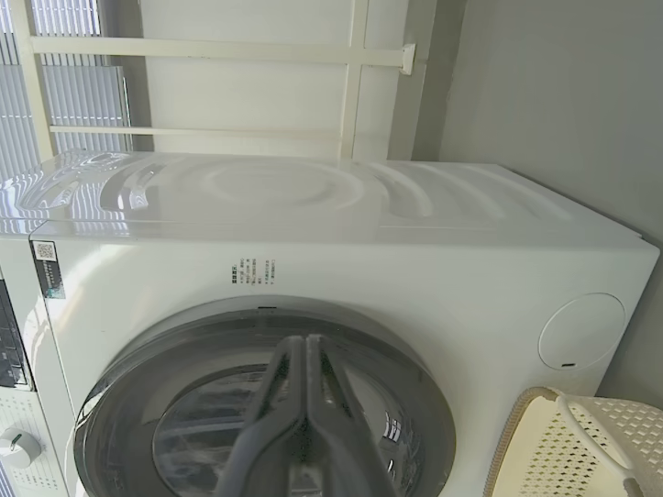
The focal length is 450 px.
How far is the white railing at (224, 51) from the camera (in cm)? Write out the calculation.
True span ≈ 84.3 cm
Edge pixels: (17, 54), (413, 50)
Span in the image = sqrt((413 - 17)^2 + (54 - 50)^2) = 396 px
Depth = focal length * true span / span in the image = 450 * 84.3 / 396 = 95.8 cm
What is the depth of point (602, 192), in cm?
56.4
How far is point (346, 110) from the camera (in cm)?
105.9
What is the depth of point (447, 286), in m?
0.458
